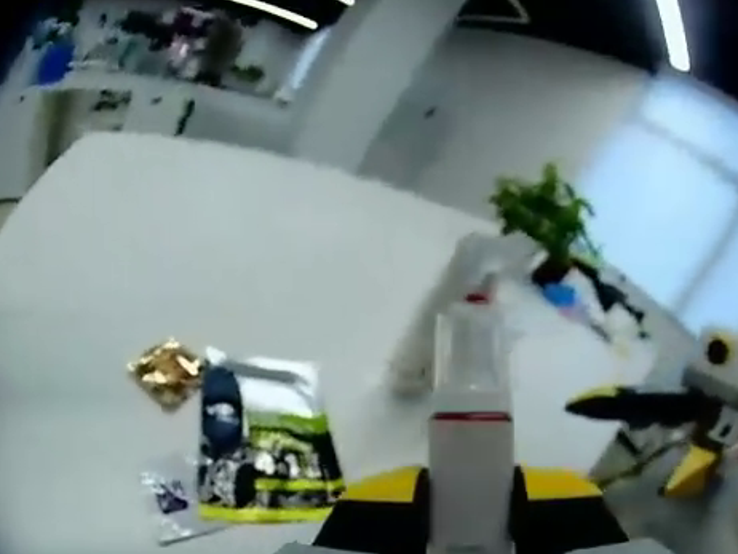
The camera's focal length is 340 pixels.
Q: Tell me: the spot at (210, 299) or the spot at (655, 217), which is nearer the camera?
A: The spot at (210, 299)
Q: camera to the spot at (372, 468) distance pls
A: 0.254 m
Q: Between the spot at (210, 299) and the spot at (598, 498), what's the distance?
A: 0.390 m
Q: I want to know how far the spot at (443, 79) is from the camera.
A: 2.982 m
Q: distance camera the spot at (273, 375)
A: 0.305 m
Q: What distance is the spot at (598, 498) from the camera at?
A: 0.058 m
